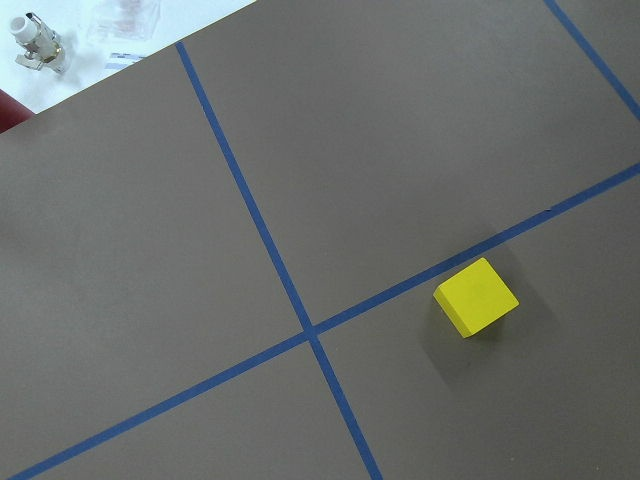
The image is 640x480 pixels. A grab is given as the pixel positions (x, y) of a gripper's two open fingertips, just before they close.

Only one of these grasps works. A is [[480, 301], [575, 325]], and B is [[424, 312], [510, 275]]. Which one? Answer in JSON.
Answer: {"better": "B", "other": "finger_hits_object"}

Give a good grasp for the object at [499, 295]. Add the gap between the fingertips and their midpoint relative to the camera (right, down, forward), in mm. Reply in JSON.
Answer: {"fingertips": [[439, 320], [503, 278]], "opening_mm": 72, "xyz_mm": [142, 54, 435]}

